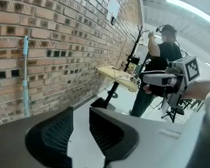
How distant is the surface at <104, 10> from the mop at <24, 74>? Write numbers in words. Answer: Ninety-three centimetres.
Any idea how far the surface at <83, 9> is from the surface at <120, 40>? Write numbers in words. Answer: One hundred thirteen centimetres.
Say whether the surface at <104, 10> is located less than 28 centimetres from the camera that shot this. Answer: No.
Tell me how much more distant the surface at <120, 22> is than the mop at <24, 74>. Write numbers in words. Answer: Seventy-seven centimetres.
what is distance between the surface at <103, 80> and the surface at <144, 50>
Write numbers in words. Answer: Three hundred thirteen centimetres.
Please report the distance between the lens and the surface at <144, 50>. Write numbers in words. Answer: Three hundred seventy-two centimetres.
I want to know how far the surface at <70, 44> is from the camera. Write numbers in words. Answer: Fifty-four centimetres.
